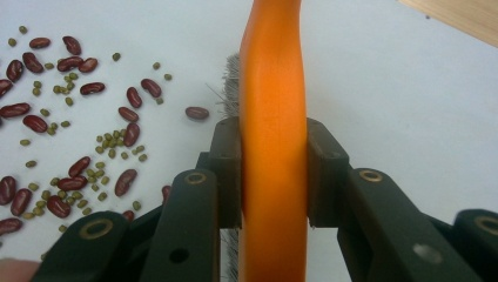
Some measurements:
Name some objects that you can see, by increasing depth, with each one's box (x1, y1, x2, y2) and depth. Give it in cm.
red kidney bean: [11, 188, 33, 216]; 14.9 cm
red kidney bean: [47, 195, 72, 219]; 15.0 cm
red kidney bean: [58, 175, 88, 192]; 15.4 cm
red kidney bean: [68, 156, 90, 177]; 15.9 cm
red kidney bean: [115, 169, 137, 196]; 15.9 cm
red kidney bean: [0, 103, 31, 119]; 16.3 cm
red kidney bean: [23, 115, 48, 133]; 16.4 cm
red kidney bean: [123, 122, 140, 147]; 16.8 cm
red kidney bean: [6, 60, 23, 82]; 17.2 cm
red kidney bean: [119, 107, 139, 122]; 17.2 cm
red kidney bean: [80, 82, 106, 95]; 17.4 cm
red kidney bean: [22, 52, 45, 74]; 17.5 cm
red kidney bean: [127, 87, 142, 108]; 17.5 cm
red kidney bean: [56, 56, 83, 72]; 17.6 cm
red kidney bean: [186, 107, 209, 120]; 17.7 cm
red kidney bean: [141, 79, 162, 98]; 17.9 cm
red kidney bean: [79, 58, 99, 73]; 18.0 cm
red kidney bean: [62, 36, 81, 55]; 18.1 cm

